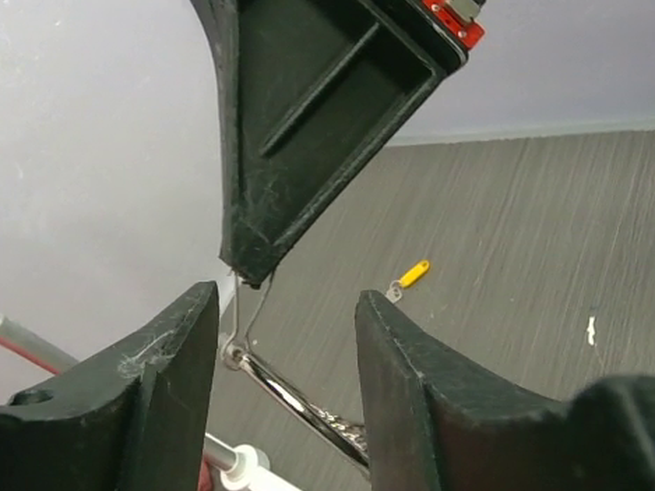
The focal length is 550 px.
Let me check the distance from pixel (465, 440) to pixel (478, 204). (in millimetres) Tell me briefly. Around 722 millimeters, point to point.
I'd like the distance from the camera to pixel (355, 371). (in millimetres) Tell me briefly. The depth is 689 millimeters.
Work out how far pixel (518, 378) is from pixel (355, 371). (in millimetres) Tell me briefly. It's about 199 millimeters.
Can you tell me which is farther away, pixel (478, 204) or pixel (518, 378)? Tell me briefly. Looks like pixel (478, 204).
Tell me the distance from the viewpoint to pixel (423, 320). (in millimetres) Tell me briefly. Roughly 682 millimeters from the viewpoint.
